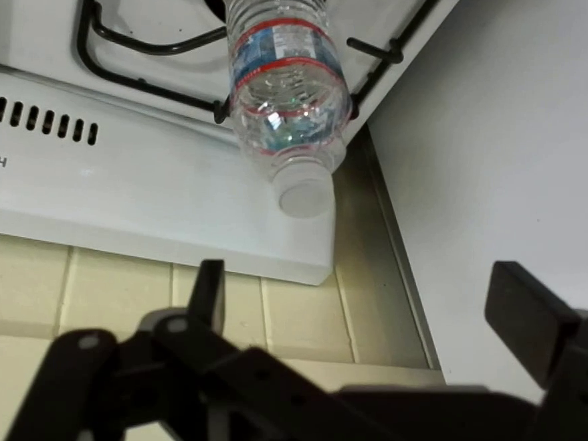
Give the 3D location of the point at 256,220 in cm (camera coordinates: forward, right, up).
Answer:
(42.5, -3.3, 0.0)

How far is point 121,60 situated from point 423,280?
30.5 centimetres

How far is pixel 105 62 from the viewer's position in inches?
14.74

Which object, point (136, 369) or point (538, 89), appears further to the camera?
point (538, 89)

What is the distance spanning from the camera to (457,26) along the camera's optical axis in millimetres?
431

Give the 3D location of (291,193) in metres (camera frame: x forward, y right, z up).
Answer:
(0.223, -0.001, 0.012)

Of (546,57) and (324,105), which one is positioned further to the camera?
(546,57)

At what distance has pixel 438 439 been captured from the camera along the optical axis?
85mm

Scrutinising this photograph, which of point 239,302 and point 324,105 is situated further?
point 239,302

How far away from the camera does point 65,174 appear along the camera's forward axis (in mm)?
354

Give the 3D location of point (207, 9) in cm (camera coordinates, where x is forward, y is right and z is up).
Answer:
(36.8, -6.5, 15.9)

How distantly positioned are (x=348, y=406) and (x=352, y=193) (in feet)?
1.551

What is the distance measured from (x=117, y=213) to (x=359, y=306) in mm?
240

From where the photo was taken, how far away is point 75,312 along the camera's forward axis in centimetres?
35.6

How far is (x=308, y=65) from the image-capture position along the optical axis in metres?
0.239

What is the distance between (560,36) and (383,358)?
286 mm

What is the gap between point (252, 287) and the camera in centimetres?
43.4

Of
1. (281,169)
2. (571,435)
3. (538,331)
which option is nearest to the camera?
(571,435)

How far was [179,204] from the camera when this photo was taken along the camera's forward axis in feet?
1.287

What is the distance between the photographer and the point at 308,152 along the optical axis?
23.1cm

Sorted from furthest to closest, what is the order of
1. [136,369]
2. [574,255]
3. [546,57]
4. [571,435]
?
[546,57] > [574,255] > [136,369] > [571,435]

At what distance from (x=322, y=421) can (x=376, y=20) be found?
0.360 m

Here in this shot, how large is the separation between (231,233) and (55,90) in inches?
6.93
